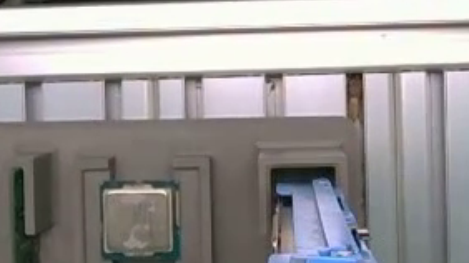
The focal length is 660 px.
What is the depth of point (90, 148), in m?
0.32
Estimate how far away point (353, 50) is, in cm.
32.6
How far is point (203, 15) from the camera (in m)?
0.32
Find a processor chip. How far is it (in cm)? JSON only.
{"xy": [137, 207], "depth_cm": 30.4}
